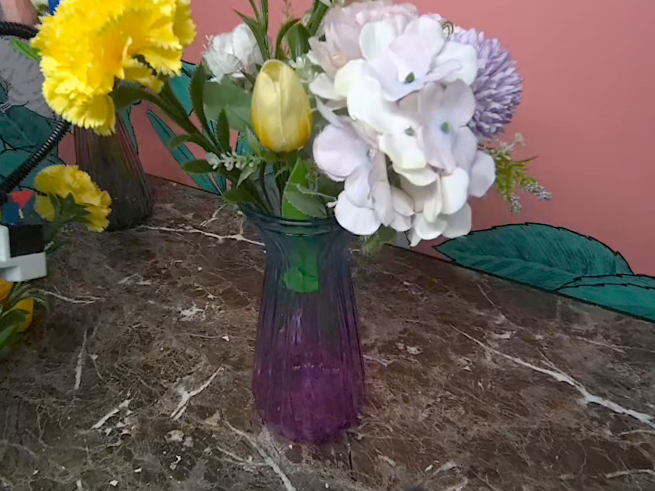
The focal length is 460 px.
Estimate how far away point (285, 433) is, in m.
0.41
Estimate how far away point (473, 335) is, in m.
0.52
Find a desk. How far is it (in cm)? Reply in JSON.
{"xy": [543, 462], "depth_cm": 39.9}
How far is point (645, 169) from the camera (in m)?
0.51
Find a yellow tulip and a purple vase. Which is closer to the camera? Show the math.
Yellow tulip: at (282, 104), depth: about 23.4 cm
Purple vase: at (309, 365), depth: about 36.9 cm
Compare the depths: 23.4 < 36.9
Closer: yellow tulip
